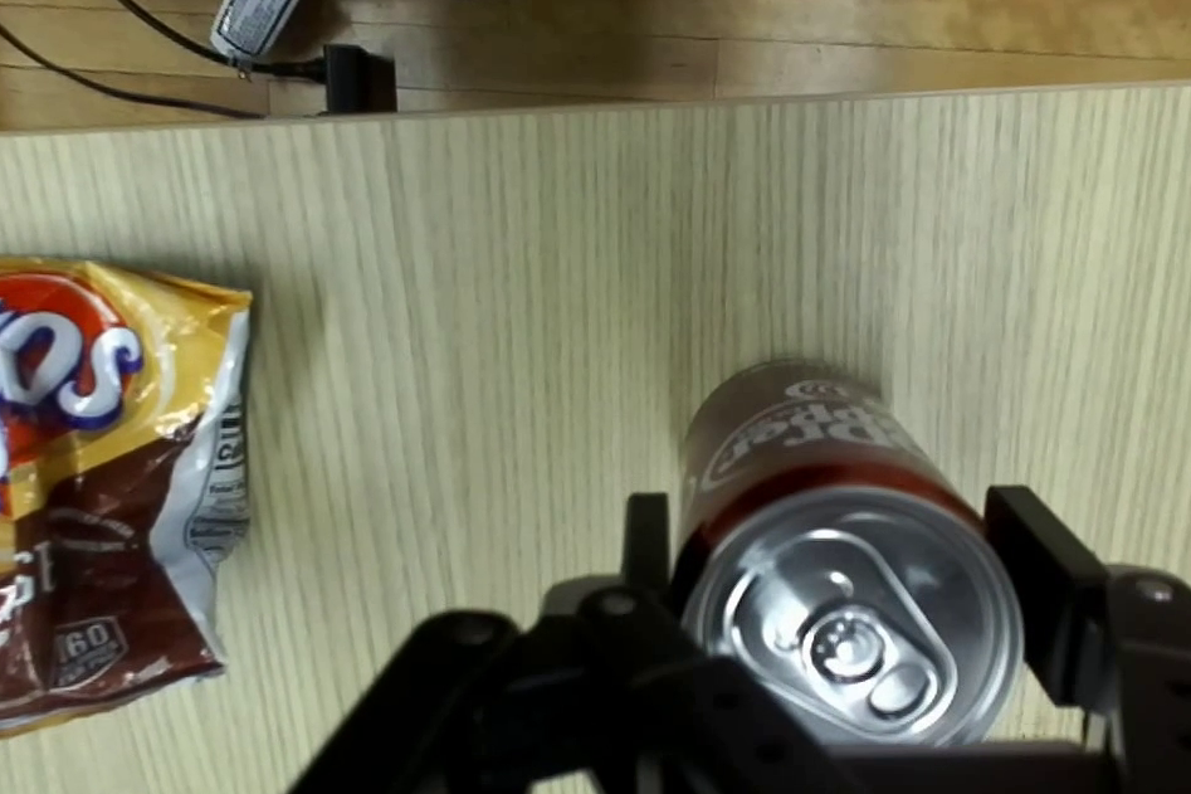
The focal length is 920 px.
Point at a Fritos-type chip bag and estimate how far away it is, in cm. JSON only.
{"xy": [45, 369], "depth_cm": 22.3}
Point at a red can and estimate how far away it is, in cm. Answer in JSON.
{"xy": [839, 574], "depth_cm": 14.5}
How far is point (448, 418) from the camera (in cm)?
25.1
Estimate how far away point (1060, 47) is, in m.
0.864
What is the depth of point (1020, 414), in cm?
24.2
